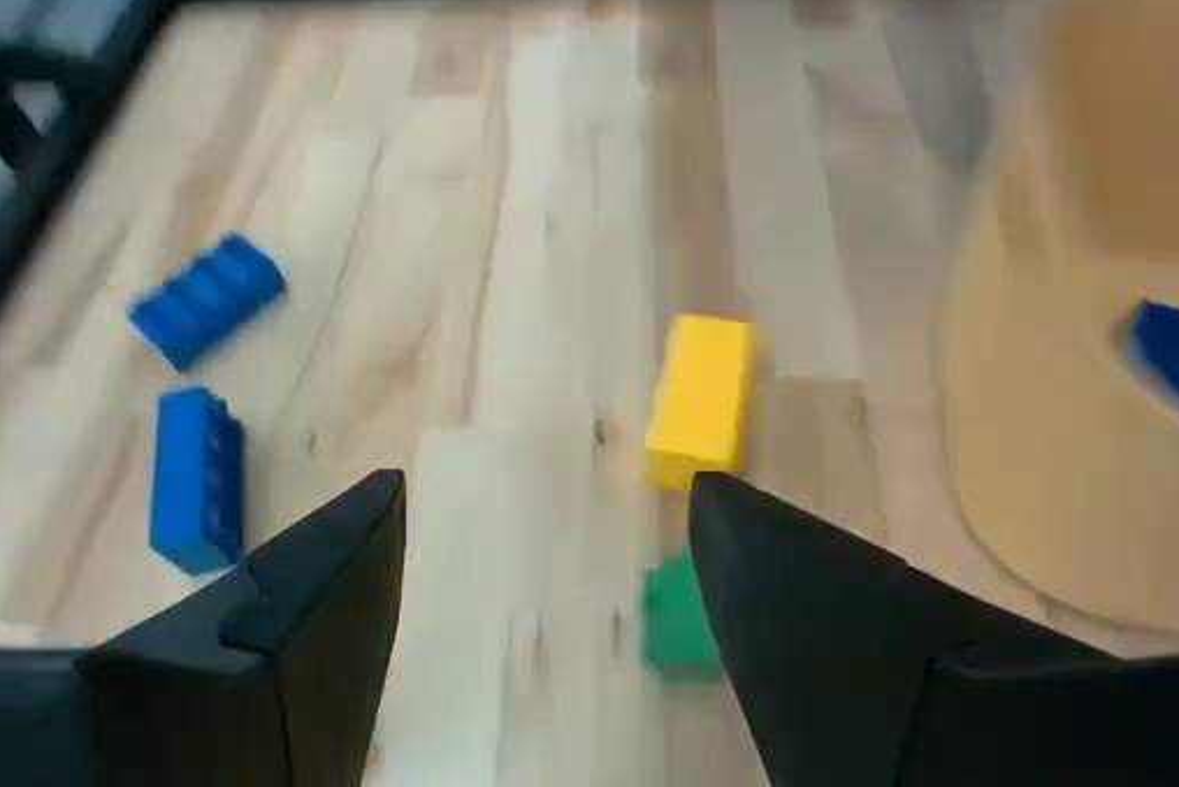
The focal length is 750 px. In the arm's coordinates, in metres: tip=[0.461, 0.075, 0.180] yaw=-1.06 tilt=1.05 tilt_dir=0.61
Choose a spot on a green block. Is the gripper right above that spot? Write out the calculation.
Green block: at (678, 614)
Spot straight below the gripper: (612, 767)
Offset right in the image ≈ 0.026 m
Offset up in the image ≈ 0.034 m
Image right, in the arm's axes = (cos(yaw), sin(yaw)) = (cos(-1.06), sin(-1.06)) = (0.489, -0.872)
Image up, in the arm's axes = (-sin(yaw), cos(yaw)) = (0.872, 0.489)
Move = offset right × image right + offset up × image up = 0.026 × (0.489, -0.872) + 0.034 × (0.872, 0.489) = (0.042, -0.006) m
New position = tip + move = (0.461, 0.075) + (0.042, -0.006) = (0.503, 0.069) m
Distance to move = √(0.042² + (-0.006)²) = 0.042 m
Lined up (within 0.02 m)? 0.042 ≥ 0.02, so no
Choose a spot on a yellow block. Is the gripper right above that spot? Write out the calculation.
Yellow block: at (697, 393)
Spot straight below the gripper: (612, 767)
Offset right in the image ≈ 0.044 m
Offset up in the image ≈ 0.109 m
Image right, in the arm's axes = (cos(yaw), sin(yaw)) = (cos(-1.06), sin(-1.06)) = (0.489, -0.872)
Image up, in the arm's axes = (-sin(yaw), cos(yaw)) = (0.872, 0.489)
Move = offset right × image right + offset up × image up = 0.044 × (0.489, -0.872) + 0.109 × (0.872, 0.489) = (0.117, 0.015) m
New position = tip + move = (0.461, 0.075) + (0.117, 0.015) = (0.578, 0.090) m
Distance to move = √(0.117² + 0.015²) = 0.118 m
Lined up (within 0.02 m)? 0.118 ≥ 0.02, so no
